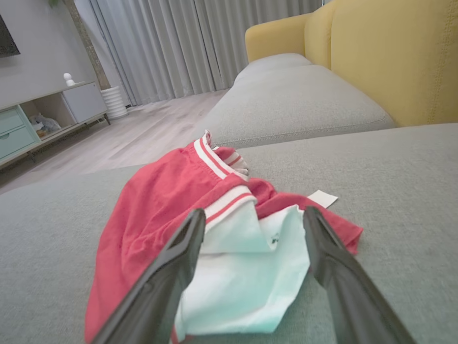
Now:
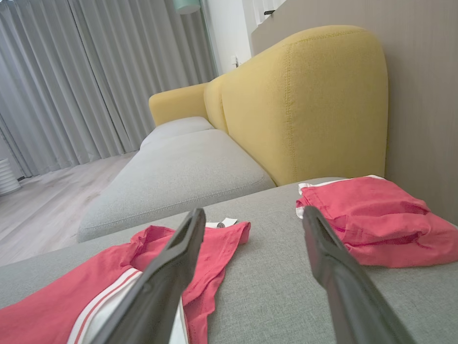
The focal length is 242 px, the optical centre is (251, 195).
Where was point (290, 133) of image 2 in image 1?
[442, 59]
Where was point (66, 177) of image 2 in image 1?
[164, 108]
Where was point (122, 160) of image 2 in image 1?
[213, 97]
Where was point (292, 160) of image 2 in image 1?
[433, 97]
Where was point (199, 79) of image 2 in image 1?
[301, 11]
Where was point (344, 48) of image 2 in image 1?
out of view
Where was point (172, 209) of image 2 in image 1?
[275, 139]
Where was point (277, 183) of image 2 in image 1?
[399, 127]
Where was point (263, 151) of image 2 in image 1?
[386, 87]
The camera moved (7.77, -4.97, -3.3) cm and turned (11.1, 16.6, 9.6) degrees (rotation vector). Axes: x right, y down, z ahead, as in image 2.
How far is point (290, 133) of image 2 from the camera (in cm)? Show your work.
Same point in image 1: (442, 59)
Lens distortion: too large to triangulate
Depth ≈ 60.4 cm
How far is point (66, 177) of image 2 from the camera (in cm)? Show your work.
Same point in image 1: (164, 108)
Lens distortion: small
Corrected for the turn = (164, 108) rotated by (-11.1, -16.6, -9.6) degrees = (68, 172)
Shift in y = 172 - 177 = -5 px, too small to triangulate
Depth ≈ 276.0 cm
